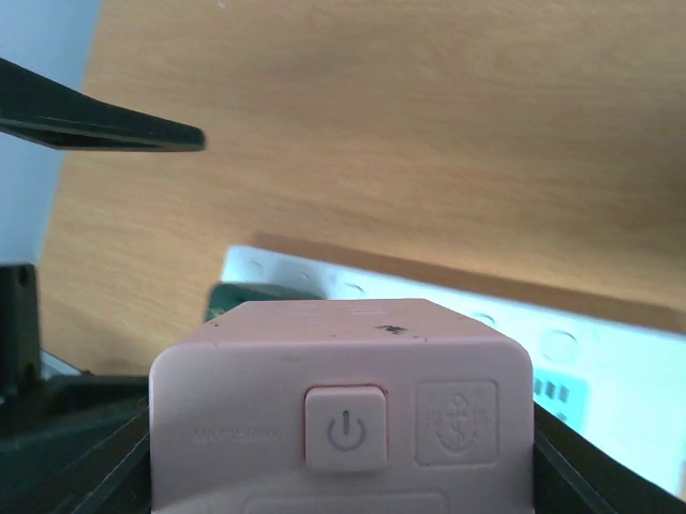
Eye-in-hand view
Give an estimate of the distance between the spot at pixel (x=277, y=40) and the spot at pixel (x=399, y=477).
A. 38.3cm B. 95.2cm C. 60.4cm D. 150.1cm
A. 38.3cm
Give an estimate of the distance between the spot at pixel (x=593, y=16) and the spot at pixel (x=412, y=255).
A. 12.6cm B. 5.6cm C. 8.4cm D. 18.8cm
D. 18.8cm
Give an estimate of the distance between the spot at pixel (x=197, y=429) and the spot at pixel (x=63, y=250).
A. 14.7cm B. 92.6cm C. 50.1cm D. 27.2cm
C. 50.1cm
What's the z-distance of the spot at pixel (x=197, y=429) from the camera?
A. 7.0cm B. 4.6cm C. 10.7cm
A. 7.0cm
Depth estimate for the spot at pixel (x=399, y=477), please.
A. 11.4cm B. 7.1cm C. 4.4cm
B. 7.1cm
